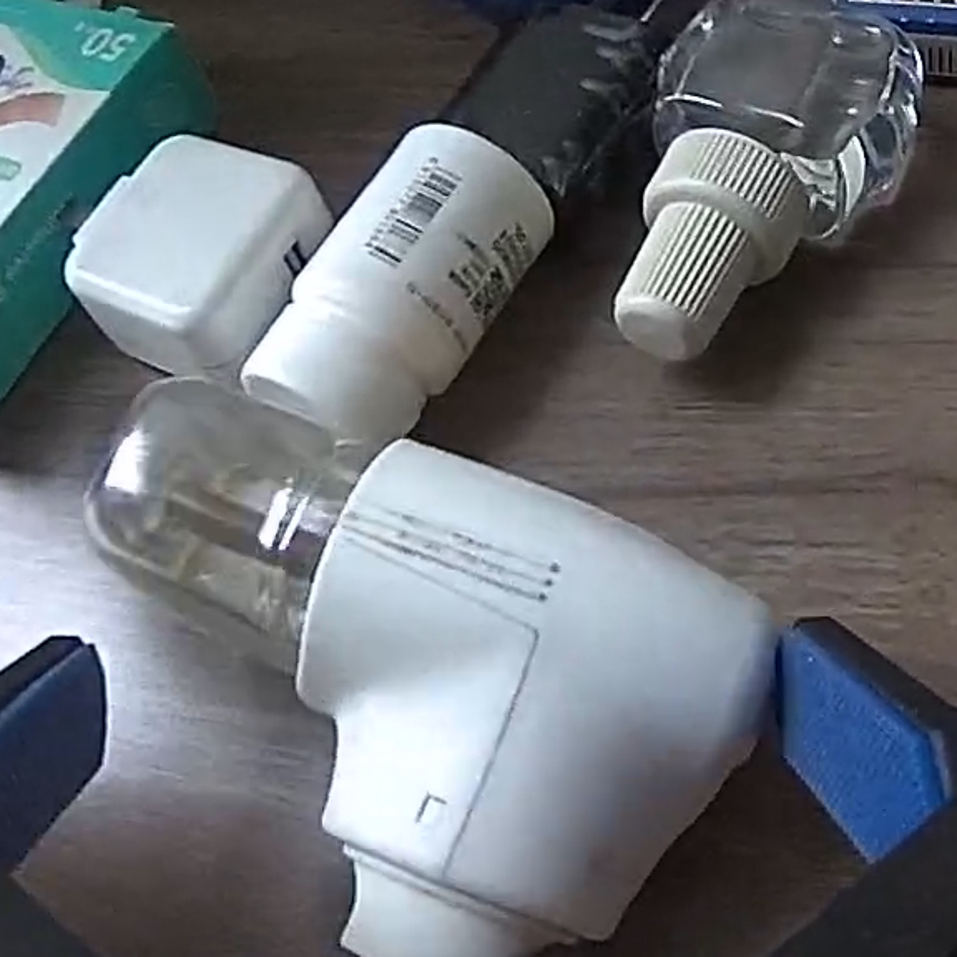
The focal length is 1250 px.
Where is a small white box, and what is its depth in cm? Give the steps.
Pixel: (183, 263)
Opposite edges: (124, 349), (263, 154)
Size in pixels = √((263 - 124)² + (349 - 154)²) = 239 px
True size ≈ 4.6 cm
Distance from the camera = focal length · true size / size in pixels = 1250 · 4.6 / 239 = 24.1 cm
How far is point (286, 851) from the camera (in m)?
0.187
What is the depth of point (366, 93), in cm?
27.9
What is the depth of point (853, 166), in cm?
20.7
